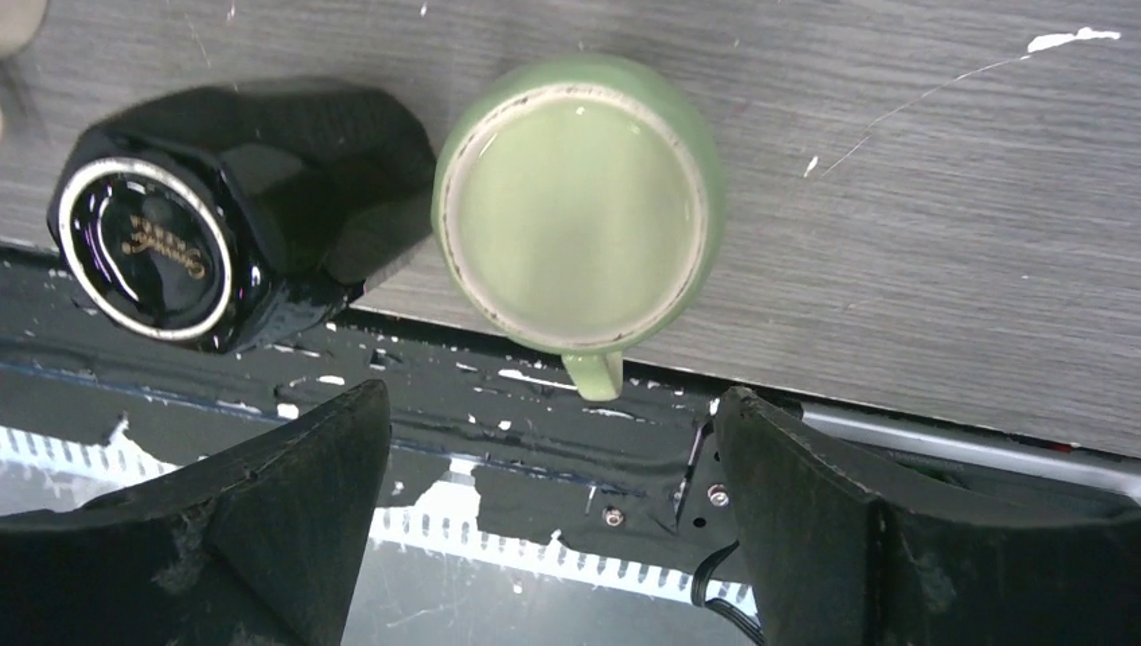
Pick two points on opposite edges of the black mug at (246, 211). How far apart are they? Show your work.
Real size ≈ 7.1 cm
Edges: (213, 87), (280, 338)
Apparent size = √((280 − 213)² + (338 − 87)²) = 260 px
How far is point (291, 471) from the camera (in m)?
0.095
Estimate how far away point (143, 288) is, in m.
0.152
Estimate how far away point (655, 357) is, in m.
0.264
